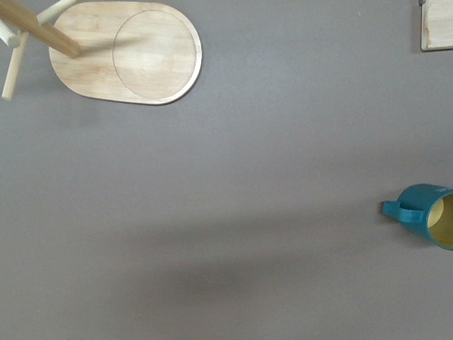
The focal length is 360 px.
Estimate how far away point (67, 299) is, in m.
0.602
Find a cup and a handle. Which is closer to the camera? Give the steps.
Cup: pixel (448, 216), depth ≈ 54.7 cm
Handle: pixel (409, 216), depth ≈ 48.1 cm
Depths: 48.1 < 54.7
Closer: handle
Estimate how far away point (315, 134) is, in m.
0.541
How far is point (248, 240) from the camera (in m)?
0.576
